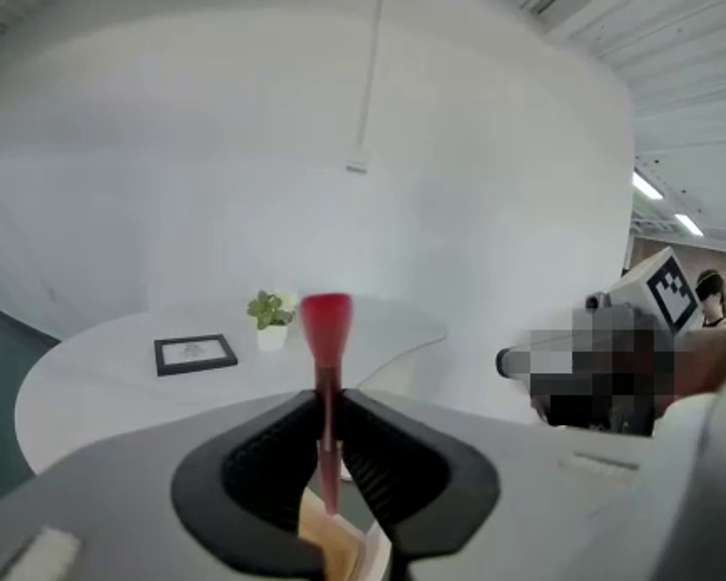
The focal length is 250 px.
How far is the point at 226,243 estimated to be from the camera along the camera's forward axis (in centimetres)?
102.6

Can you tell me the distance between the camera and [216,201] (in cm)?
97.0

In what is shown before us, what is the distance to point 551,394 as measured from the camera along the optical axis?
0.193 meters

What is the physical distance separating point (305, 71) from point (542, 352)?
1.303 meters

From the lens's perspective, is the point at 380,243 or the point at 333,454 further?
the point at 380,243

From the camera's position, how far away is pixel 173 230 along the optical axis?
964 millimetres

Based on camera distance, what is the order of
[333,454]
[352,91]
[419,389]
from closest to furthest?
[333,454] < [352,91] < [419,389]

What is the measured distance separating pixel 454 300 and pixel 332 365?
1255 mm

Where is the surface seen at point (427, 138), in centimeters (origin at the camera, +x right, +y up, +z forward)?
(31.3, 69.7, 104.4)

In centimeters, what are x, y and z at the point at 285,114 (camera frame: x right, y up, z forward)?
(-32.7, 77.1, 91.9)

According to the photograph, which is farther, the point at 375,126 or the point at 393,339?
the point at 375,126

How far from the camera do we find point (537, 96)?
3.497 feet

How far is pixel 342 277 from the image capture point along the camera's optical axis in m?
1.150

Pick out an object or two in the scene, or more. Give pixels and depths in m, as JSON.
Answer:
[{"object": "thin stick", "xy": [327, 332], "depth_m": 0.105}]

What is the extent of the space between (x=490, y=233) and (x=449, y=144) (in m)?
0.483

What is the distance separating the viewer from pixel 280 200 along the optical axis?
1.017m

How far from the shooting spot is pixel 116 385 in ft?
0.973

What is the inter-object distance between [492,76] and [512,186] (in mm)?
604
